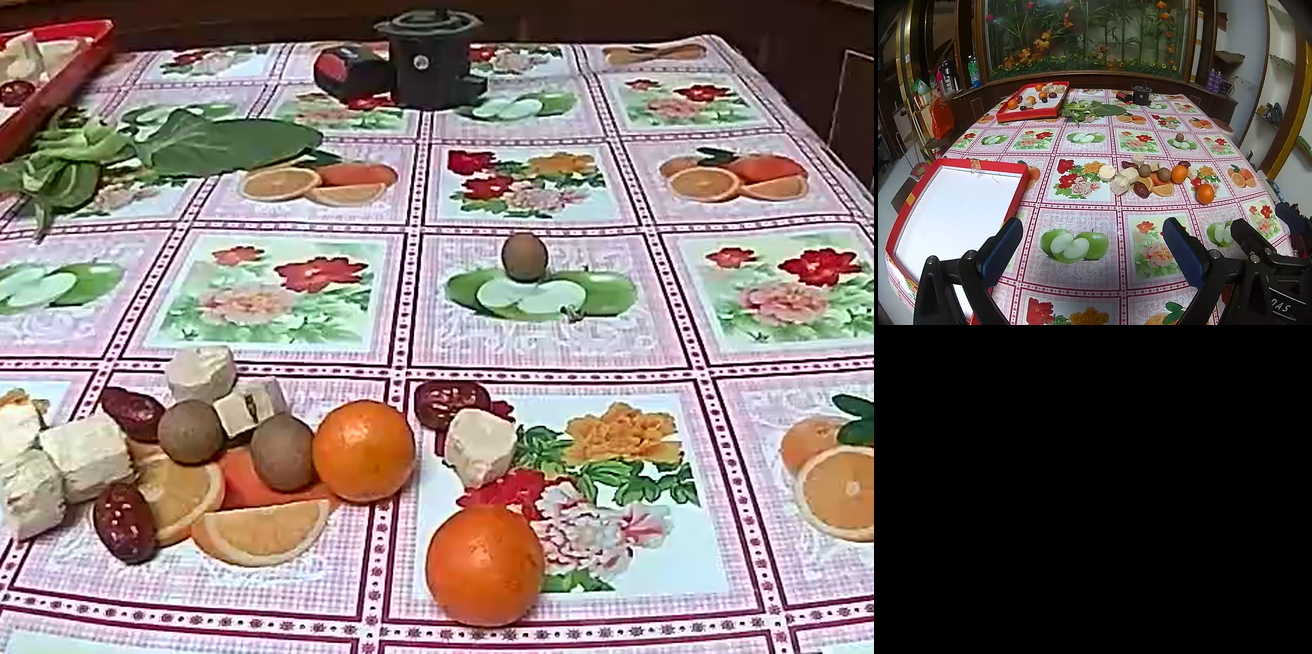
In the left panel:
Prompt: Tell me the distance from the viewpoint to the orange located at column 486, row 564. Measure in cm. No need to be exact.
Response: 22 centimetres

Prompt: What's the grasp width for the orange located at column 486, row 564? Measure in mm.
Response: 31 millimetres

